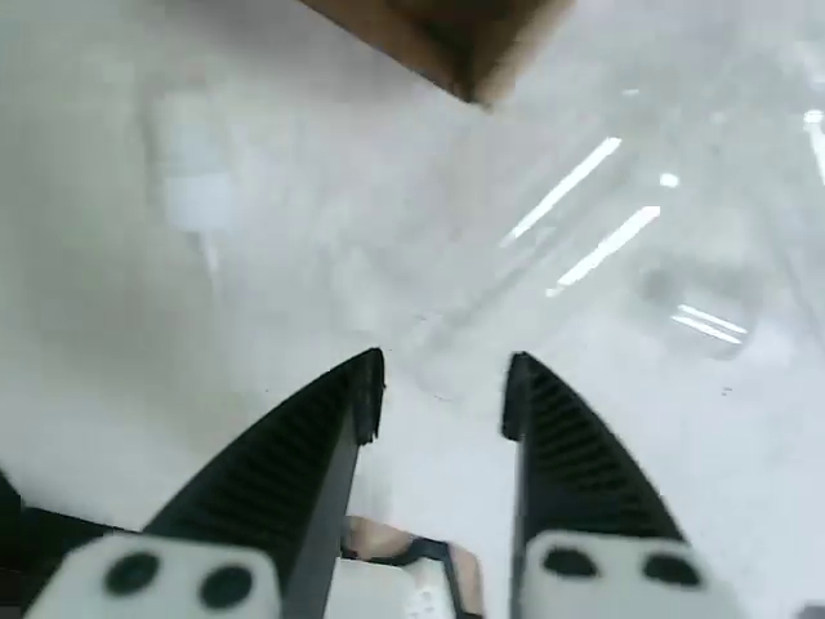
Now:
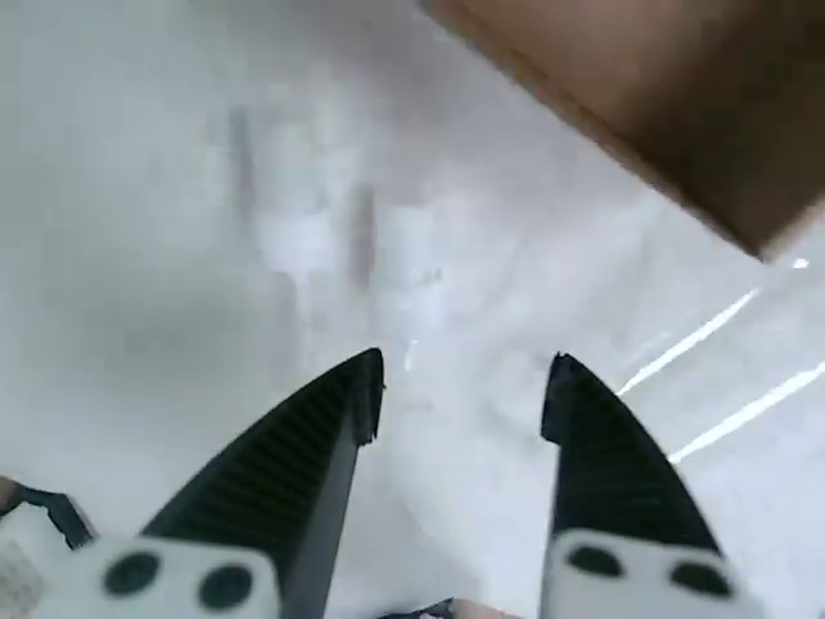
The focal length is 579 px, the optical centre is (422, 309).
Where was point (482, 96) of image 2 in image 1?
out of view
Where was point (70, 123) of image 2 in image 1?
out of view
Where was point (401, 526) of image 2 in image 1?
hidden
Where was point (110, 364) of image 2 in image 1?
out of view
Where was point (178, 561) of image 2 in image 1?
on the gripper
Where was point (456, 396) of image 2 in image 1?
[299, 300]
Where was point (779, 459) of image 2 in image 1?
[636, 359]
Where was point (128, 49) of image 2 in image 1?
out of view
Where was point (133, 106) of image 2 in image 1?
out of view
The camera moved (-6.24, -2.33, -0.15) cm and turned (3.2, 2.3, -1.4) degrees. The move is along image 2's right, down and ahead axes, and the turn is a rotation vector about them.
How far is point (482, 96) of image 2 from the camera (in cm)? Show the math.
Match in image 1: out of view, so can't triangulate
Estimated depth: about 15.2 cm
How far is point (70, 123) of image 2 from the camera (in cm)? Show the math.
Match in image 1: out of view, so can't triangulate
Estimated depth: about 15.6 cm
